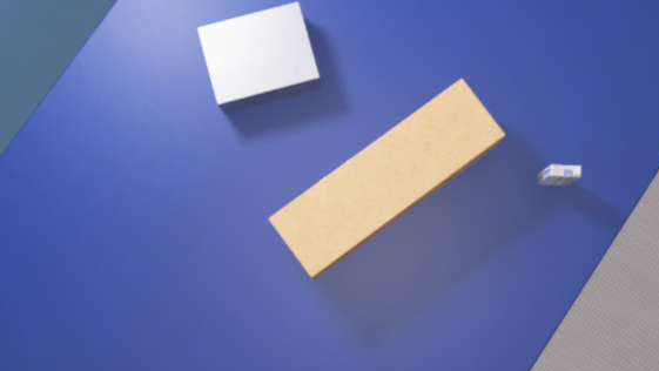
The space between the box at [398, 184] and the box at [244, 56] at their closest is 8.6 cm.
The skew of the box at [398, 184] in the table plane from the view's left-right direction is 36°.
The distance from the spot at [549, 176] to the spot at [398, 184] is 14.4 cm.
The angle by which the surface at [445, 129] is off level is 0°.
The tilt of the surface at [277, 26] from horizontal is 0°.
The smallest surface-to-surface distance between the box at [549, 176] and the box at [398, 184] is 5.1 cm.
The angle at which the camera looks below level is 81°.
